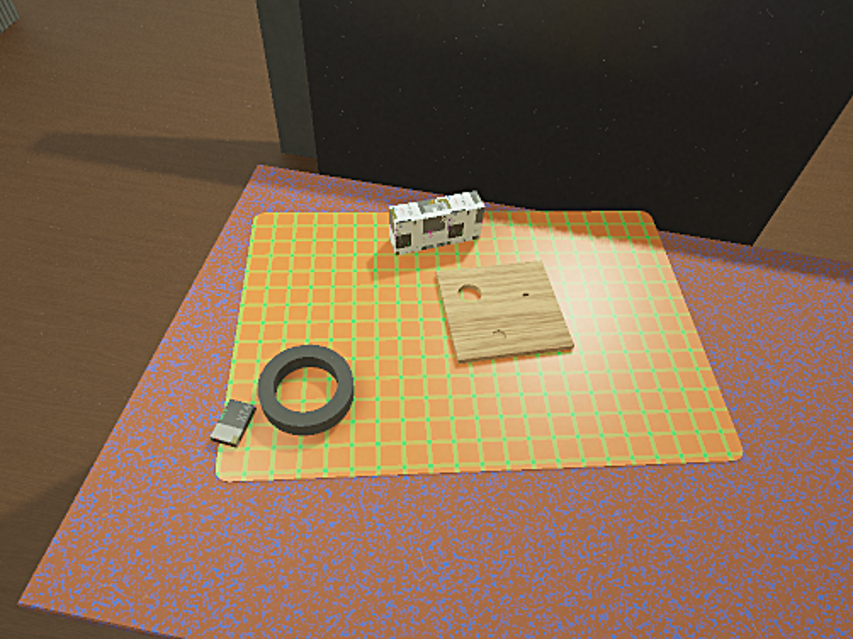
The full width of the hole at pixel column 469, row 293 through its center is 3 cm.
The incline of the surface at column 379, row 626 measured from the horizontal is 0 deg.
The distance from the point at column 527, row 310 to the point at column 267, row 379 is 35 cm.
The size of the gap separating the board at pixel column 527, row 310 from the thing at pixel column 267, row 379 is 14 cm.
